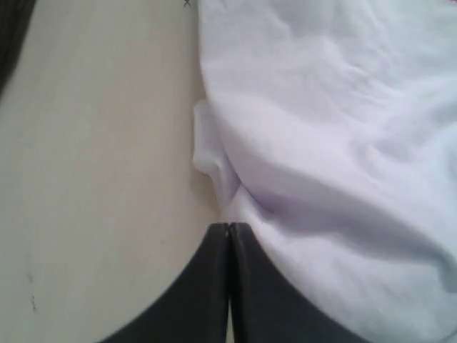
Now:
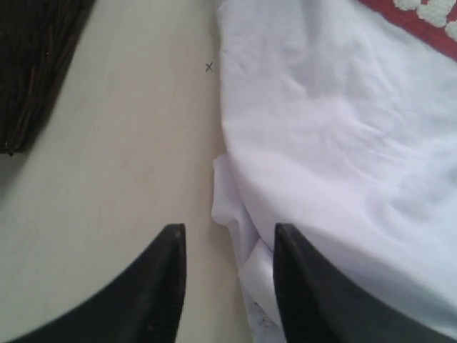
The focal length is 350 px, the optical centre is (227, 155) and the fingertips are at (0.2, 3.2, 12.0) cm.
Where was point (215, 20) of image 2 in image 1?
out of view
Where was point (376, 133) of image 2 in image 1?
[362, 74]
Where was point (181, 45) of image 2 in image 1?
out of view
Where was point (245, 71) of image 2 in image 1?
[226, 6]
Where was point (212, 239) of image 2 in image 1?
[194, 184]
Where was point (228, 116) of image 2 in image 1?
[207, 57]
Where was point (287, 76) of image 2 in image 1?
[271, 13]
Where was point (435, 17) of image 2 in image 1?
out of view
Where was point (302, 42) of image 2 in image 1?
out of view
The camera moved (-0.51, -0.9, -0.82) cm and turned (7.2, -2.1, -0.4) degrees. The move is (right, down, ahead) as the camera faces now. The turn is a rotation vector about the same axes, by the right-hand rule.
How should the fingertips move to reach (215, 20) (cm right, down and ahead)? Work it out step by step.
In image 1: out of view, so can't triangulate
Depth: about 32.4 cm
Right of the camera = (x - centre x) * depth / focal length = (215 - 227) * 32.4 / 350 = -1.1 cm
Down from the camera = (y - centre y) * depth / focal length = (20 - 155) * 32.4 / 350 = -12.5 cm
From the fingertips = (right, down, depth) - fingertips = (-1.1, -12.5, 32.4) - (0.2, 3.2, 12.0) = (-1.3, -15.7, 20.4) cm
Would the fingertips close on that exact spot? no
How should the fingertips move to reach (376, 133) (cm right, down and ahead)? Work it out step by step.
In image 1: (362, 74)
Lens distortion: small, but the shift is too small to rely on once the turn is undone
Depth: about 27.5 cm
Right of the camera = (x - centre x) * depth / focal length = (376 - 227) * 27.5 / 350 = 11.7 cm
Down from the camera = (y - centre y) * depth / focal length = (133 - 155) * 27.5 / 350 = -1.7 cm
From the fingertips = (right, down, depth) - fingertips = (11.7, -1.7, 27.5) - (0.2, 3.2, 12.0) = (11.5, -4.9, 15.5) cm
Would the fingertips close on that exact spot? no
